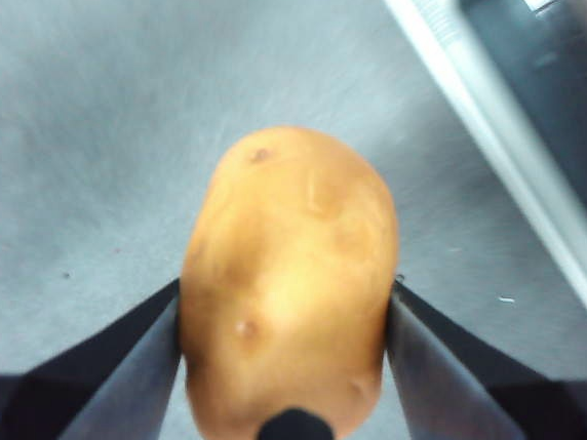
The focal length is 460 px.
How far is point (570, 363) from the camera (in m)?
0.344
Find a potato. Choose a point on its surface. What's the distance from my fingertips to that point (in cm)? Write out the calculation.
Where the fingertips would meet: at (288, 289), depth ≈ 13.4 cm
Potato: at (288, 266), depth ≈ 9.7 cm
Ahead = object depth - fingertip depth = 9.7 - 13.4 = -3.7 cm
Right of the fingertips ≈ 0.0 cm
Down from the fingertips ≈ -1.2 cm
Total distance = sqrt(ahead^2 + right^2 + down^2) = sqrt((-3.7)^2 + 0.0^2 + (-1.2)^2) = 3.9 cm
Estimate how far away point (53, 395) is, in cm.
6.5
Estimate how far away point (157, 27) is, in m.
0.321
